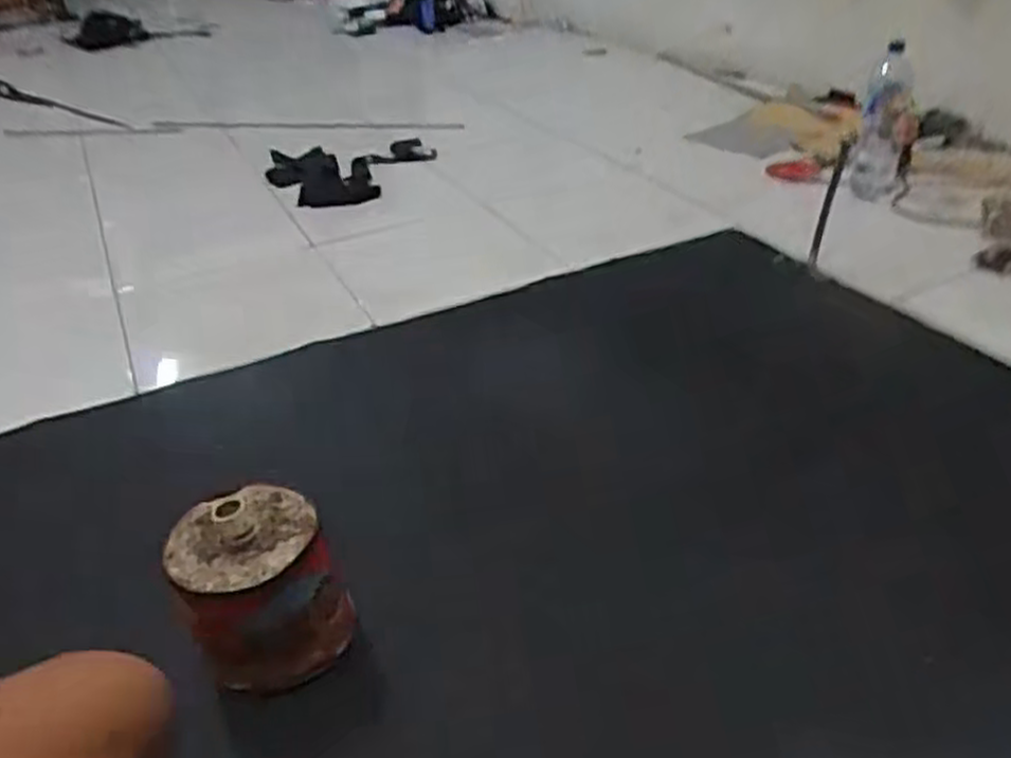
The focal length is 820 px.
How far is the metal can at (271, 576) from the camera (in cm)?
79.7
